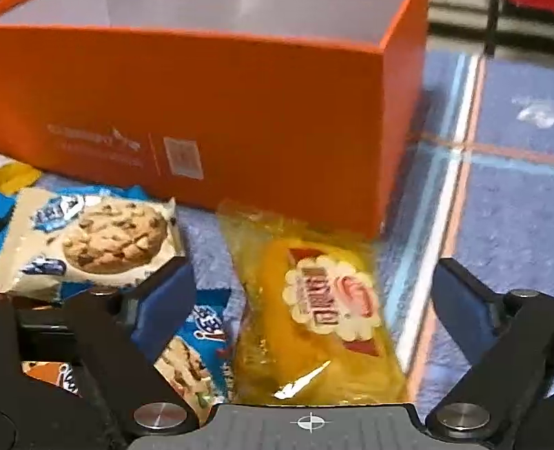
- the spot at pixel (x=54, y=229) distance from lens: 225 mm.
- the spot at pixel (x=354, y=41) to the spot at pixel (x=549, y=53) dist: 1165 mm.
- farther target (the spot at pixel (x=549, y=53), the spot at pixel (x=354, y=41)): The spot at pixel (x=549, y=53).
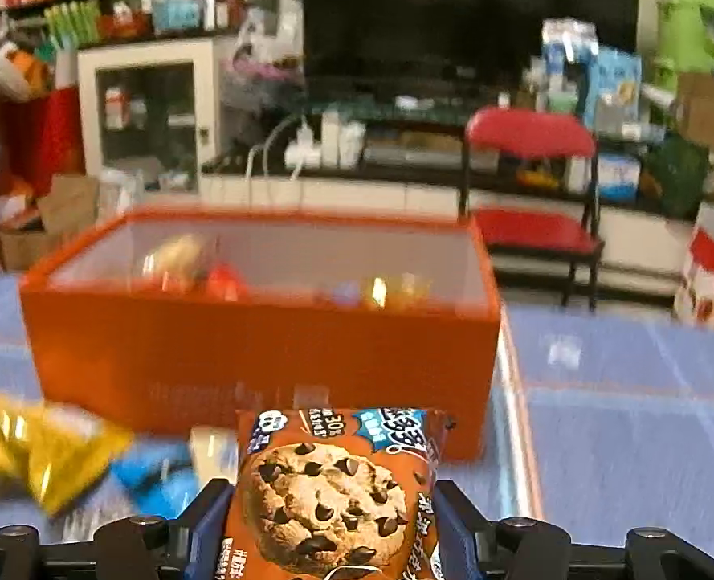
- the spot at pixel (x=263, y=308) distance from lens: 312 mm.
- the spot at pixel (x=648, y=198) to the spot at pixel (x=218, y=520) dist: 1586 mm.
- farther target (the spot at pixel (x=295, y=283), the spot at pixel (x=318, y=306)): The spot at pixel (x=295, y=283).
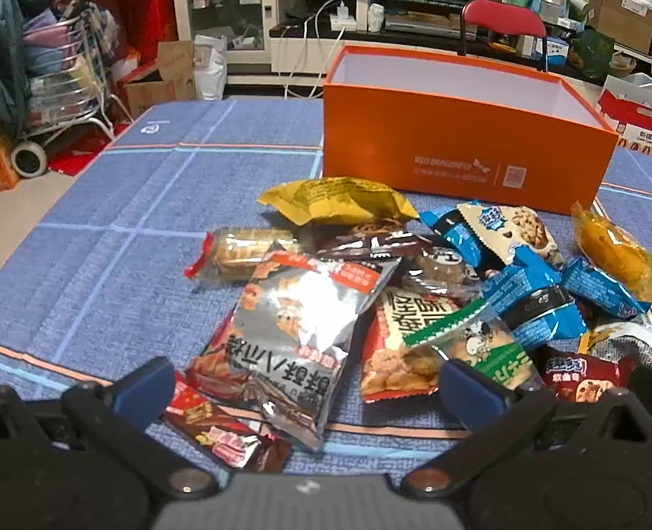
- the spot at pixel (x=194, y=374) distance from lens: 231 mm.
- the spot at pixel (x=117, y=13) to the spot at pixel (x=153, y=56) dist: 296 mm.
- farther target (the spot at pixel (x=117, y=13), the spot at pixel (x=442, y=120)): The spot at pixel (x=117, y=13).
